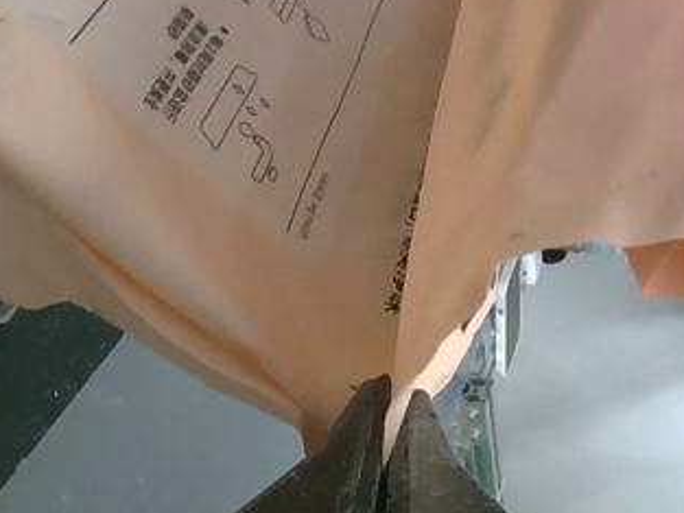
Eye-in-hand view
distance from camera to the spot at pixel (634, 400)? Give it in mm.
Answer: 1218 mm.
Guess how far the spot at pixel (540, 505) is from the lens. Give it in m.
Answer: 1.411 m.
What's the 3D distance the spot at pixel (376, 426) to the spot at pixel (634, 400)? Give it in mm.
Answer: 1197 mm.
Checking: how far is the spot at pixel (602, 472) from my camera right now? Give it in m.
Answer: 1.321 m.
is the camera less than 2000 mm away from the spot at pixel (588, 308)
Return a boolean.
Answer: True
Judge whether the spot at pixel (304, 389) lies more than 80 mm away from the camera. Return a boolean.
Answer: True
